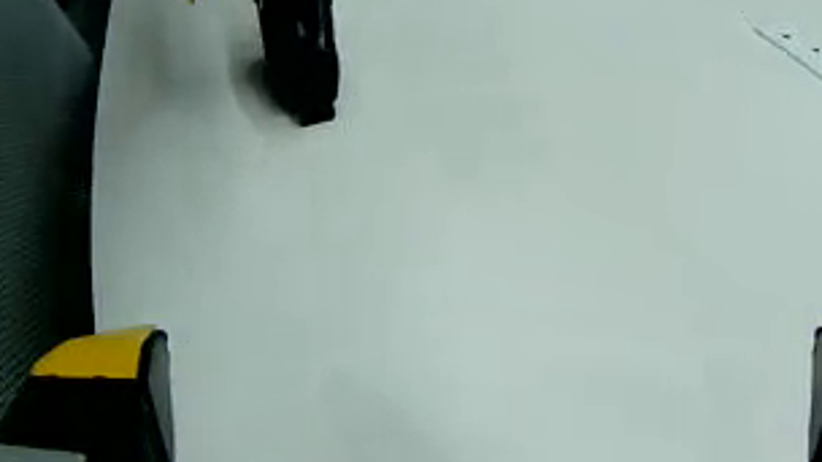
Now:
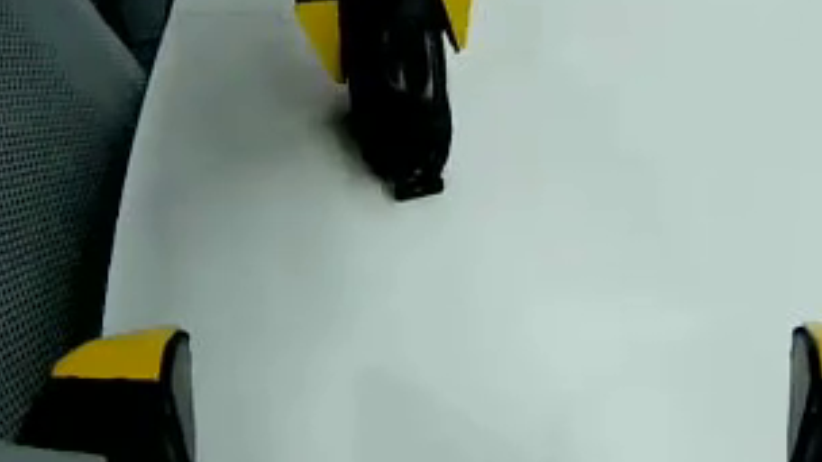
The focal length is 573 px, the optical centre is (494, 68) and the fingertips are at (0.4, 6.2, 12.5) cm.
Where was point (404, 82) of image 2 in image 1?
[303, 31]
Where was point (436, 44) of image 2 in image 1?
[326, 7]
